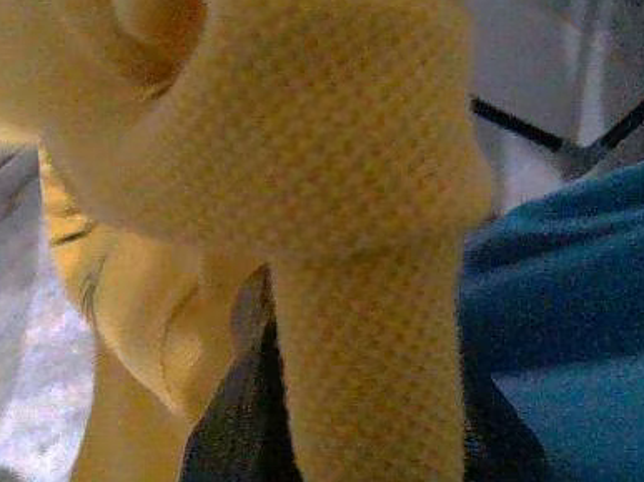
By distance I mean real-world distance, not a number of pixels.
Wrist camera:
What is the direct line distance between point <584, 145> and point <44, 432>? Tell me briefly.
~72.8 cm
Could you work out the distance between point <473, 167> and point <0, 331>? Tell me briefly.
Best guess: 64.2 cm.
What distance separates point <366, 178> from the camera? Tell me briefly.
5.5 cm.
Which of the two, point <473, 167> or point <0, 331>, is further from the camera? Answer in a sentence.
Point <0, 331> is the farther one.
